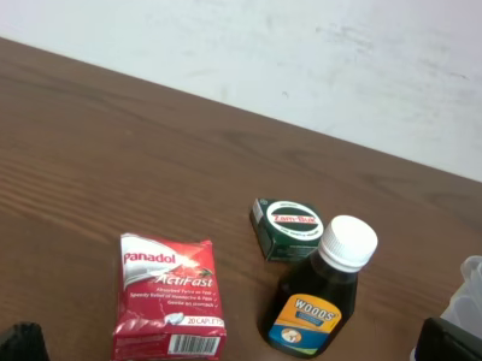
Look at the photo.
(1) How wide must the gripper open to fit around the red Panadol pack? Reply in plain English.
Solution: The red Panadol pack measures 6.7 centimeters across.
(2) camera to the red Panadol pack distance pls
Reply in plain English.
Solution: The range from the camera to the red Panadol pack is 23.8 centimeters.
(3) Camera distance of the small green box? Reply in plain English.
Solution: Looking through the camera, the small green box is about 36.1 centimeters away.
